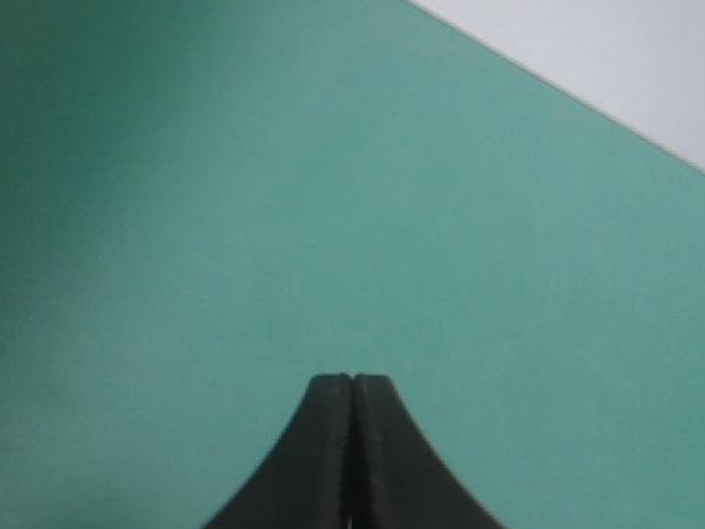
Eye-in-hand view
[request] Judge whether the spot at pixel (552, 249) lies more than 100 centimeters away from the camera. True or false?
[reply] false
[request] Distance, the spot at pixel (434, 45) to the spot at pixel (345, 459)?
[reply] ~52 centimeters
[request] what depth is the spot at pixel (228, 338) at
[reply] ~43 centimeters
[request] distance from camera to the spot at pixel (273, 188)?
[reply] ~47 centimeters
